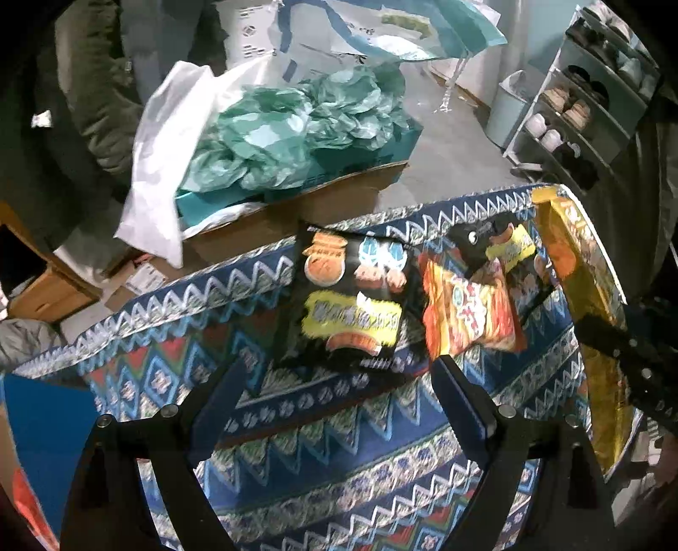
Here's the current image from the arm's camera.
Point to a patterned tablecloth.
=> <330, 427>
distance from camera to pixel <436, 372> (millimetres)? A rough figure will do. Reply in plain English.
=> It's about 104 mm away.
Is the separation between pixel <169, 336> and the camera under 100 mm? True or false?
=> False
